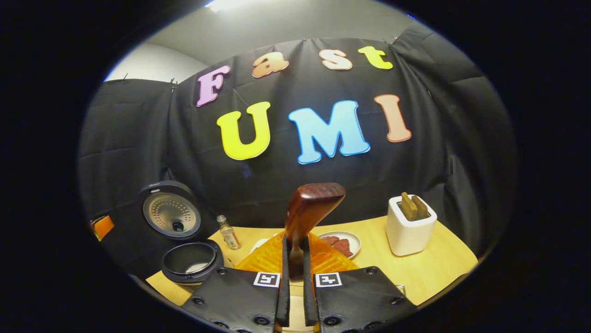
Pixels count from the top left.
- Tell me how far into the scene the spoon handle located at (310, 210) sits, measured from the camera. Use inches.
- 3 in.
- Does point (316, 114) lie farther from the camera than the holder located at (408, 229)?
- Yep.
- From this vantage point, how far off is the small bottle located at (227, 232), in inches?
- 22 in.
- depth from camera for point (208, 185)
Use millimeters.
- 845 mm.
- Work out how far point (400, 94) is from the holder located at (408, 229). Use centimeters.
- 89 cm.
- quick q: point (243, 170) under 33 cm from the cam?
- Nope.
